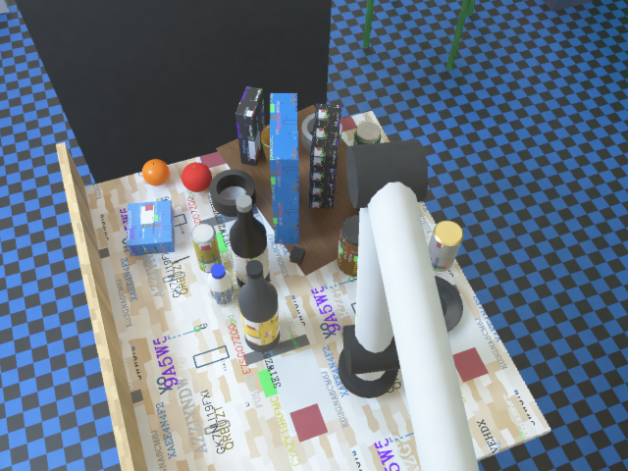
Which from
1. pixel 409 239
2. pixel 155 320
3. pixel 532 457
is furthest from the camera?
pixel 532 457

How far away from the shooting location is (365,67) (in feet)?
9.158

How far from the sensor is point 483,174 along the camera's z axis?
8.168 ft

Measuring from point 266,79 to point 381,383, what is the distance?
1.087 metres

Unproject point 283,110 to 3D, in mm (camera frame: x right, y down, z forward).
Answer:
(-63, -257, 1321)

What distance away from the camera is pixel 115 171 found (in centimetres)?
209.5

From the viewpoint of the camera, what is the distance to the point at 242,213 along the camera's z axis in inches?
48.21

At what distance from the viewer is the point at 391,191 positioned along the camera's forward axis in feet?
3.008

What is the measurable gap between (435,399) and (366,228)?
11.63 inches

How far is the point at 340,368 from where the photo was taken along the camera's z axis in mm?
1320

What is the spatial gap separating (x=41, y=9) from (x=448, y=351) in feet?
4.236

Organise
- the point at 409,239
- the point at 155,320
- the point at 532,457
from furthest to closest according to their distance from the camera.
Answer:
1. the point at 532,457
2. the point at 155,320
3. the point at 409,239

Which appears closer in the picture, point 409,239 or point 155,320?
point 409,239

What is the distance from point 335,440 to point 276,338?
23.7cm

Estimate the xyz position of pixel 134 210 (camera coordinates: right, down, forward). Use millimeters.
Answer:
(-419, -59, 1504)

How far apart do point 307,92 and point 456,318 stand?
40.07 inches

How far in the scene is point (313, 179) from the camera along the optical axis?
147.8cm

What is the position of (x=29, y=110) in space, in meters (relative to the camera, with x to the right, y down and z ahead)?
(-1.159, -0.511, 2.620)

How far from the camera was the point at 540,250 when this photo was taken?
7.576ft

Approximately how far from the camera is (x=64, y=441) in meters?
1.918

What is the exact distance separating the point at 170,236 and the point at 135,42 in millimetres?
598

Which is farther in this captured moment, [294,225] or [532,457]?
[532,457]

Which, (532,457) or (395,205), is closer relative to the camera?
(395,205)
